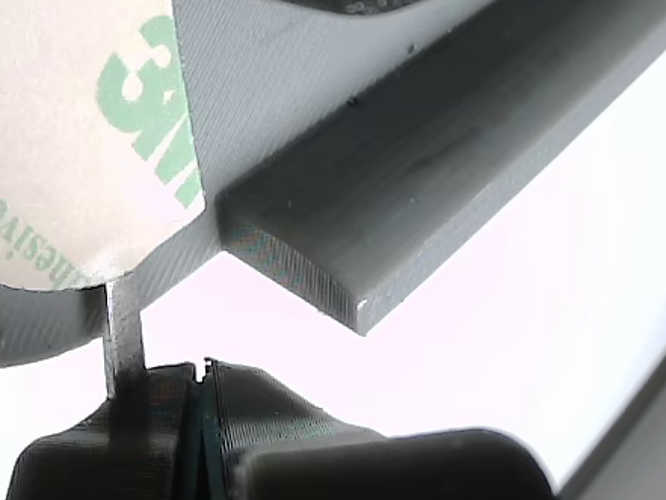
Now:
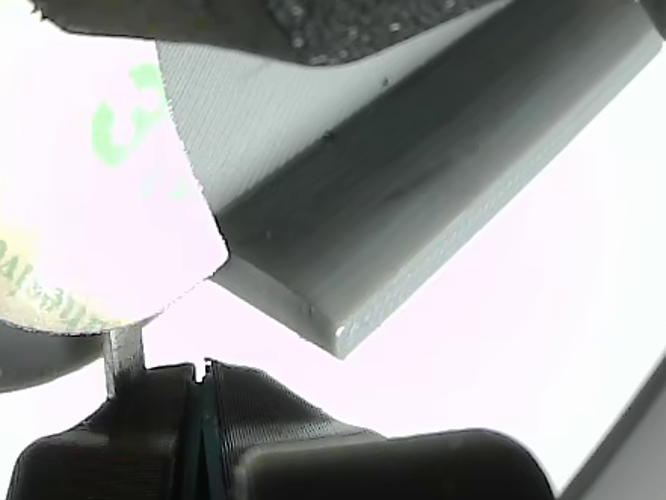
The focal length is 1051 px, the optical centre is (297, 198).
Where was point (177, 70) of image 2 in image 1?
[195, 26]
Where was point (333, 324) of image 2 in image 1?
[354, 297]
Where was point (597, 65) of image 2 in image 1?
[626, 37]
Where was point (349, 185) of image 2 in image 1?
[374, 153]
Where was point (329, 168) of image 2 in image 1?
[353, 136]
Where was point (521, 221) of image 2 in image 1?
[536, 201]
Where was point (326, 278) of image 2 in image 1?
[350, 249]
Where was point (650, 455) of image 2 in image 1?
[657, 442]
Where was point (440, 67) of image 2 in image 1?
[466, 35]
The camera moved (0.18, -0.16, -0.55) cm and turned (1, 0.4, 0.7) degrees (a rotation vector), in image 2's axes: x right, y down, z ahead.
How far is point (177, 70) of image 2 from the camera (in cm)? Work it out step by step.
Match in image 1: (195, 26)
Lens distortion: small
Corrected for the turn = (195, 26) rotated by (-1, -0.4, -0.7) degrees = (186, 46)
Disparity in y = 46 - 70 = -24 px
Pixels from centre = 46 - 198 = -152 px
Depth = (focal length * move down - pixels from centre * move ahead) / disparity = (1051 * (-0.16) - (-152) * (-0.55)) / (-24) = (-168.16 - 83.6) / (-24) = -251.76 / (-24) = 10.5 cm
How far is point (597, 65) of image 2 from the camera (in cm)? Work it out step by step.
Match in image 1: (626, 37)
Lens distortion: too large to triangulate
Estimated depth ~ 15.1 cm
